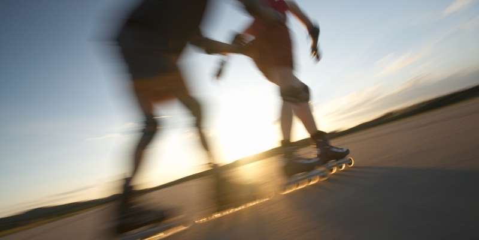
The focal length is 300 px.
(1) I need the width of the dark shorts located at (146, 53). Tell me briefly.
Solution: Somewhere near 0.42 m.
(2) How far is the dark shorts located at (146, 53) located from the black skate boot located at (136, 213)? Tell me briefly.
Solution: The distance is about 0.92 m.
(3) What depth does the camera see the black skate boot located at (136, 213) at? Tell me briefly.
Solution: It's 1.63 m away.
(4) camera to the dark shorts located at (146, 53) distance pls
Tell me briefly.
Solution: It's roughly 1.78 m from the lens.
